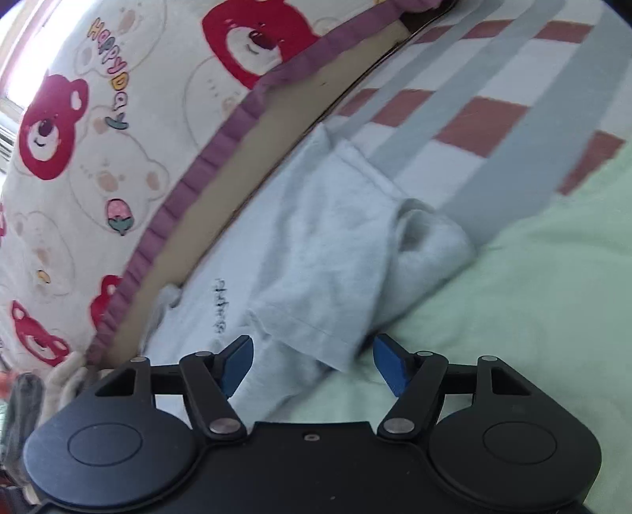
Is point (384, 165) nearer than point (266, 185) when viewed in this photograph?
Yes

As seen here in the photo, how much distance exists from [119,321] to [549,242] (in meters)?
0.758

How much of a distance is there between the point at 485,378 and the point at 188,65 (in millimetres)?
546

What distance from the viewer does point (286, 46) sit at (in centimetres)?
38.1

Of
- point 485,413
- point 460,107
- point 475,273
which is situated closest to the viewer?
point 485,413

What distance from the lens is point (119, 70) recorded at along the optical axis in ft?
1.101

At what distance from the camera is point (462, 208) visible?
18.0cm

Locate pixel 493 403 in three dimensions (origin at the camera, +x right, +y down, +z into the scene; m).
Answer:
(0.045, 0.032, 0.057)

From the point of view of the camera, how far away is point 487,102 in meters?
0.199

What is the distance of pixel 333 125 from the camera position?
0.417 metres

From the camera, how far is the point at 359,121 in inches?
13.98

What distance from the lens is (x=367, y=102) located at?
1.212 ft

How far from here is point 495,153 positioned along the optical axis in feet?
0.571

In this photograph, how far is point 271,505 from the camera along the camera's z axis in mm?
36

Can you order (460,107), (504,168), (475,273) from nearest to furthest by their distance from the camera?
1. (475,273)
2. (504,168)
3. (460,107)

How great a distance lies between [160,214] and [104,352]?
428 millimetres

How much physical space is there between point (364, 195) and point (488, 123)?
0.132 metres

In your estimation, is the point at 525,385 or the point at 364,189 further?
the point at 364,189

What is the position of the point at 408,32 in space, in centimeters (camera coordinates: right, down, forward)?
(19.8, -48.5, 41.8)

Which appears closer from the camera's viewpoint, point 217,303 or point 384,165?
point 384,165

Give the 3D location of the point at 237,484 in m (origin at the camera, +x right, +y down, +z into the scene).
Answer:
(-0.013, 0.037, 0.040)

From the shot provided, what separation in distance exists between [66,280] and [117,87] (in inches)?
16.84

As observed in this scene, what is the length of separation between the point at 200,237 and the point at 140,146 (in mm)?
217
